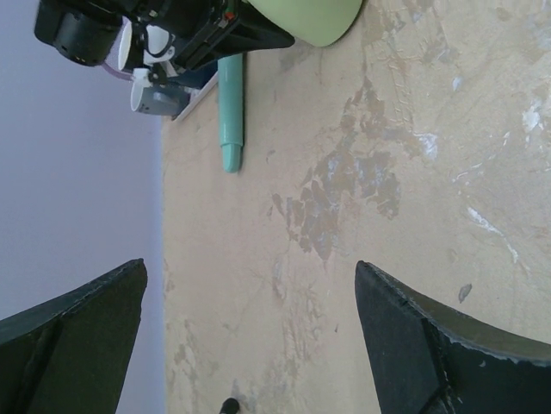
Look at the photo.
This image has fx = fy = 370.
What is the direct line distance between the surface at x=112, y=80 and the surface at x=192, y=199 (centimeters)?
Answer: I'd say 38.7 centimeters.
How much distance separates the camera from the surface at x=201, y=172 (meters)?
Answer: About 0.602 meters from the camera.
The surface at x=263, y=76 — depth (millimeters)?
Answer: 485 millimeters from the camera.
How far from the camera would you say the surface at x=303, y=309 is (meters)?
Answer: 0.375 meters, roughly.
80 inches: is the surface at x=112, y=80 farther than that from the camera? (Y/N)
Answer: N
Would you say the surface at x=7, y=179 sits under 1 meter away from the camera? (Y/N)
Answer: Y
